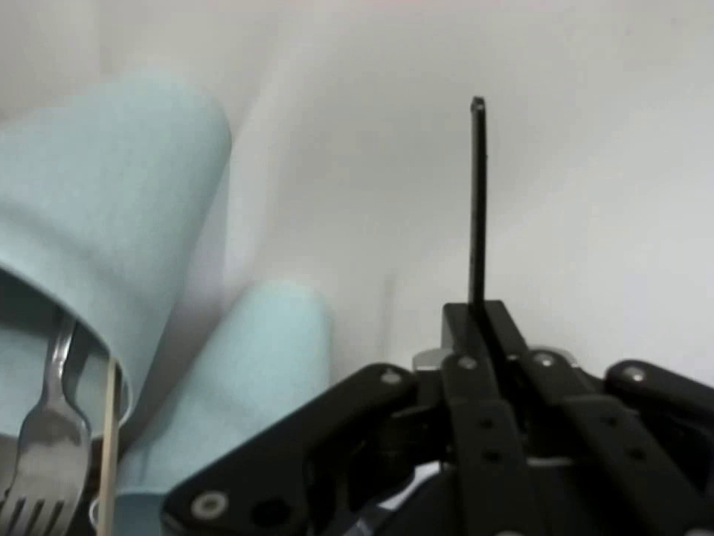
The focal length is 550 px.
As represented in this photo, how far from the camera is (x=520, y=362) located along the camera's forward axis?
0.130 metres

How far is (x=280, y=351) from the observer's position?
0.248m

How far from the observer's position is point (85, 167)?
151 mm

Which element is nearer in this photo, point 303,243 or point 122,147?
point 122,147

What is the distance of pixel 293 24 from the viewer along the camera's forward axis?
19.8 cm

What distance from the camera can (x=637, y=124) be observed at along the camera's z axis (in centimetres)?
20.0

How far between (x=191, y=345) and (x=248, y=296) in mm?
66

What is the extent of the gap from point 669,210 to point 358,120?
13.2 cm

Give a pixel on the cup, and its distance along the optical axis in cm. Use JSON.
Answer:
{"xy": [120, 155], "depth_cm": 16.4}

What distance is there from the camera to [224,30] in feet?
0.669

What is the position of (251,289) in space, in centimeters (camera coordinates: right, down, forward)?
(-5.5, 1.1, 28.7)

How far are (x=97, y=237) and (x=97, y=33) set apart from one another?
4.53 inches

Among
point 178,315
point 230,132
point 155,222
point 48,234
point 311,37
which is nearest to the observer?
point 48,234

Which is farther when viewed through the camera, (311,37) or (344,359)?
(344,359)

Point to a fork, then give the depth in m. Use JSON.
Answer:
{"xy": [50, 447], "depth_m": 0.155}

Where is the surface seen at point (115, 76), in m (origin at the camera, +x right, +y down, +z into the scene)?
(-0.094, -0.075, 0.217)

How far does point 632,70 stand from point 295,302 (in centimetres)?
17.9

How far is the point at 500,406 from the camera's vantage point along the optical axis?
101 millimetres

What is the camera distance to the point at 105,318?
133 millimetres
